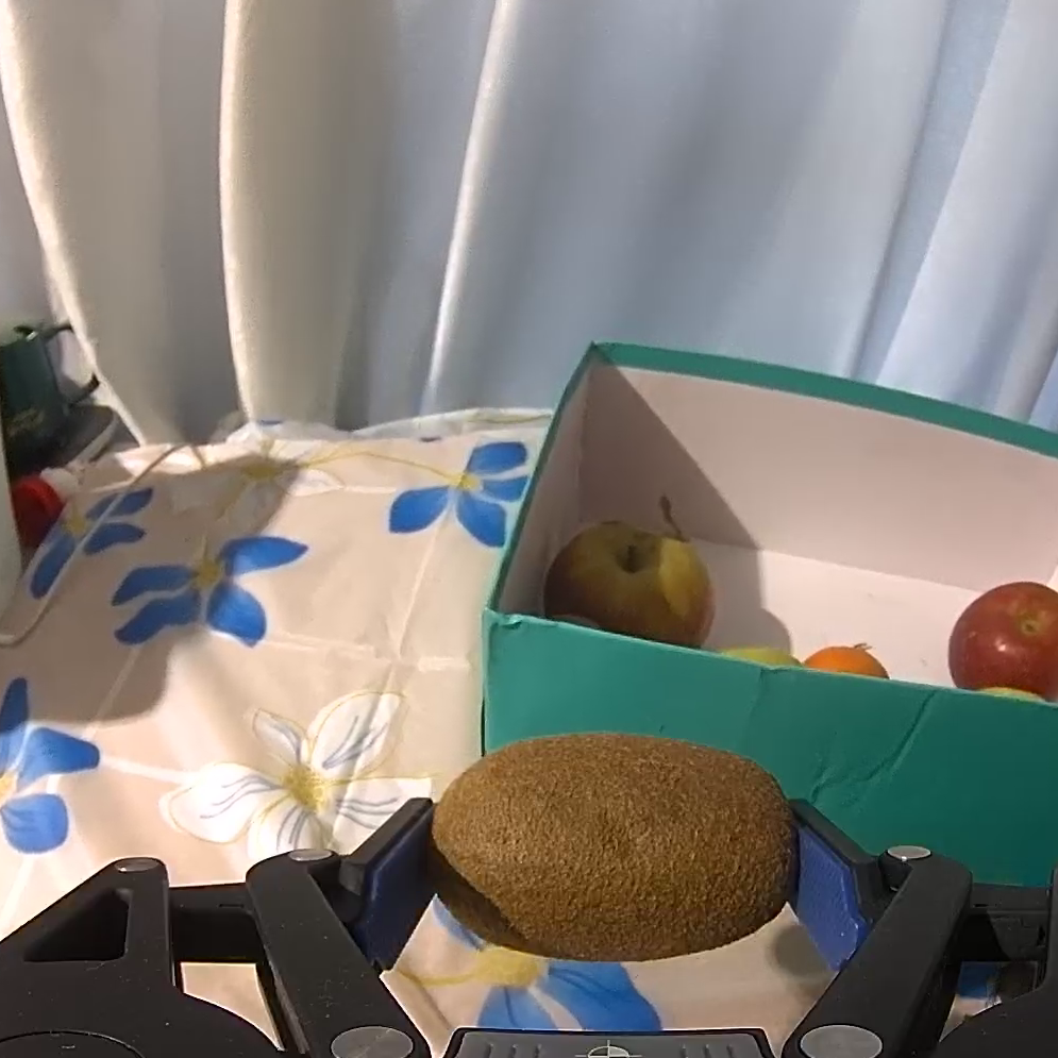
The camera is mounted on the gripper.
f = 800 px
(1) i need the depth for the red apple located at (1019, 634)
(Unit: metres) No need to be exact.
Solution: 0.32 metres
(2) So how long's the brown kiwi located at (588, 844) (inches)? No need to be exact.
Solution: 2 inches
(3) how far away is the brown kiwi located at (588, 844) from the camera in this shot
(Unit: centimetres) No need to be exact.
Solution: 12 centimetres
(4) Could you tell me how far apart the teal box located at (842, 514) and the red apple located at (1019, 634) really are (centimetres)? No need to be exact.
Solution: 12 centimetres
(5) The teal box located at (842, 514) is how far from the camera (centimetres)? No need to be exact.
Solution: 40 centimetres
